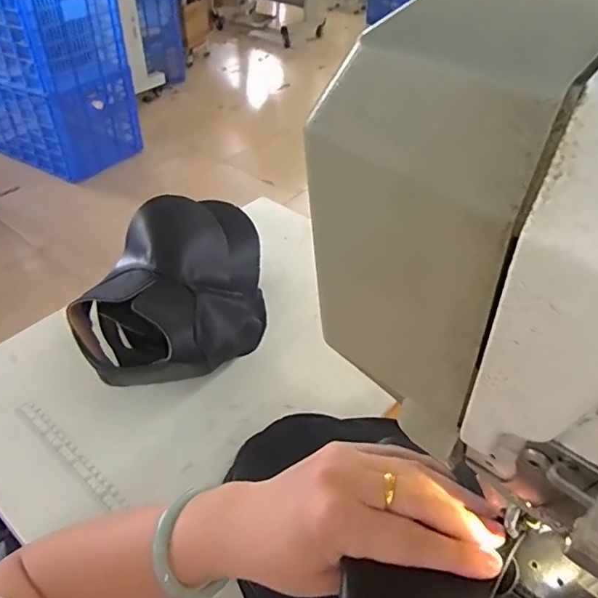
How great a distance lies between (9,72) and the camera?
224.3 cm

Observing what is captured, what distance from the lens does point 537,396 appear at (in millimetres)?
136

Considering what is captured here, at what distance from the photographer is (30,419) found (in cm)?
53.2

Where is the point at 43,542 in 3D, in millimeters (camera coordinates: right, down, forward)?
(-177, 169, 360)

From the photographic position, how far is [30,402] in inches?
21.80

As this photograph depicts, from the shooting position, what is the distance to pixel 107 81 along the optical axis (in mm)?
2412

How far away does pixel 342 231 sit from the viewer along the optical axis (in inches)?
5.77

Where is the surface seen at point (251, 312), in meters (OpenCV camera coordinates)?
(-0.053, 0.015, 0.583)

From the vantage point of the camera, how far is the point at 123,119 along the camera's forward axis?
2.53 meters

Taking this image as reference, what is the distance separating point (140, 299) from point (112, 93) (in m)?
2.30

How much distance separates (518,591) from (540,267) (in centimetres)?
20.9

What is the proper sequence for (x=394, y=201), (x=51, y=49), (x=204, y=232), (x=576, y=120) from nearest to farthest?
(x=576, y=120) < (x=394, y=201) < (x=204, y=232) < (x=51, y=49)

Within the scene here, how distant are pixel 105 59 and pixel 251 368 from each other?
7.527 ft

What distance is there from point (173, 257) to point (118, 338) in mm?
102

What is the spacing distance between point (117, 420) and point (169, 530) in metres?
0.25

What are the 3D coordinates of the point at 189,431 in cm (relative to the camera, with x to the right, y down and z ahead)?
(-11.1, 13.4, 52.7)

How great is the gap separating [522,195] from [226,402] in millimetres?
477

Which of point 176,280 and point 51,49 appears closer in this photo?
point 176,280

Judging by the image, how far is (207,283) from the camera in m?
0.53

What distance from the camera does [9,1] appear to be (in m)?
1.91

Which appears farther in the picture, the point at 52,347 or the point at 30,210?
the point at 30,210

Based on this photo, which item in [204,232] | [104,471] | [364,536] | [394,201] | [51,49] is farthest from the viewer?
[51,49]

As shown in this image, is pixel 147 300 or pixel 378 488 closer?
pixel 378 488
